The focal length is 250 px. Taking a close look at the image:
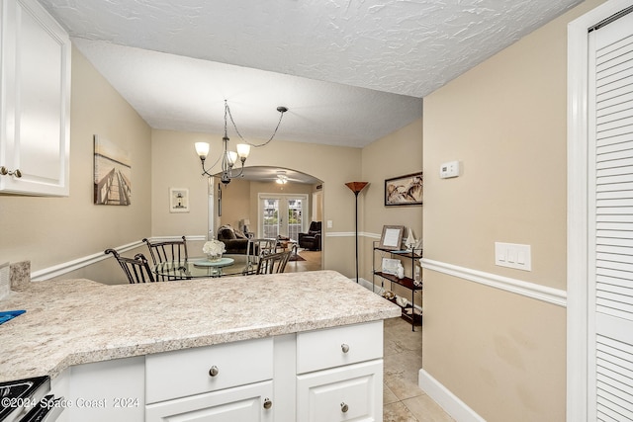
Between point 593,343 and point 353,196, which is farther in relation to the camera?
point 353,196

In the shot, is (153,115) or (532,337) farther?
(153,115)

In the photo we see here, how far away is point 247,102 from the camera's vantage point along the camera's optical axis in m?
2.76

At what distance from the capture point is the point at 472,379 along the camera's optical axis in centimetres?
158

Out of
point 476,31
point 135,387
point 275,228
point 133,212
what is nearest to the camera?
point 135,387

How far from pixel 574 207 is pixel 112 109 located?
11.3 feet

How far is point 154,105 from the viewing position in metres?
2.82

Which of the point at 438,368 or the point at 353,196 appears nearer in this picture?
the point at 438,368

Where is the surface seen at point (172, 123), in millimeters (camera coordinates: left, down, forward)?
(1917, -1172, 3363)

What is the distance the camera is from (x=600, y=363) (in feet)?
3.47

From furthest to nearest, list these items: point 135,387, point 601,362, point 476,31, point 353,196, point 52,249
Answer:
point 353,196, point 52,249, point 476,31, point 601,362, point 135,387

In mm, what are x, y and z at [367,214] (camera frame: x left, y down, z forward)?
(-909, 71, 4508)

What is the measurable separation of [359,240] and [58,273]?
12.8 feet

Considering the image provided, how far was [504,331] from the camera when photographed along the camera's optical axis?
1.41m

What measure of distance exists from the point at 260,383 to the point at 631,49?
6.25 ft

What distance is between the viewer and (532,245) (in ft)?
4.25

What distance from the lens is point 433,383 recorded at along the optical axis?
1.86 m

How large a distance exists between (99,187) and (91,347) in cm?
185

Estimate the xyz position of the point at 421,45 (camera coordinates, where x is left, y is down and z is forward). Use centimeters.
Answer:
(-58, -90, 138)

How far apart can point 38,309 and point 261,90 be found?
89.0 inches

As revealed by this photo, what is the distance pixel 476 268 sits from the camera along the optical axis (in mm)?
1580

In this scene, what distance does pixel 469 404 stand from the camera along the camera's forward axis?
5.24 feet

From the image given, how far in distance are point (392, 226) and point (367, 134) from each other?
148 cm
